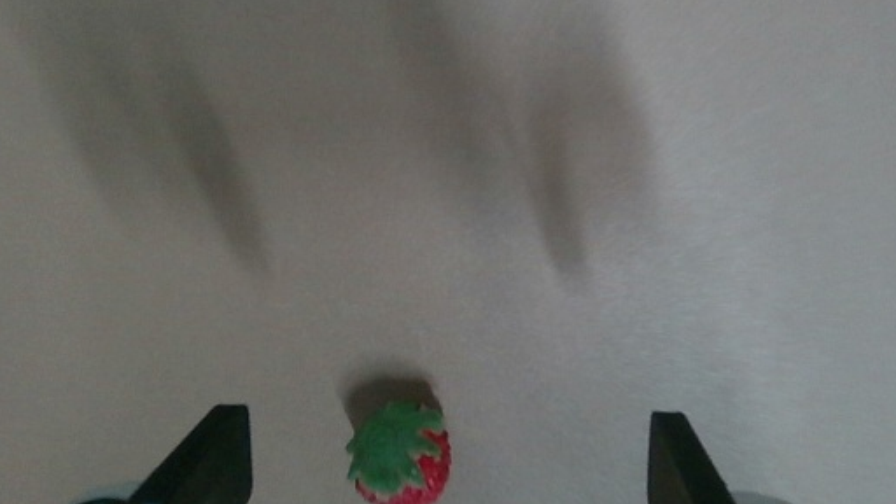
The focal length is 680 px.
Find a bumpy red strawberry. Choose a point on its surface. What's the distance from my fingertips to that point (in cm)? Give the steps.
Where the fingertips would meet: pixel (451, 449), depth ≈ 16.4 cm
Bumpy red strawberry: pixel (401, 448), depth ≈ 19.3 cm
Forward = object depth - fingertip depth = 19.3 - 16.4 = 2.9 cm
Right of the fingertips ≈ -1.6 cm
Down from the fingertips ≈ 1.1 cm
Total distance = sqrt(forward^2 + right^2 + down^2) = sqrt(2.9^2 + (-1.6)^2 + 1.1^2) = 3.5 cm
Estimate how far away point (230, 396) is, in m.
0.21
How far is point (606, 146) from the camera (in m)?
0.19
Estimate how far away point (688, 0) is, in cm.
17.5
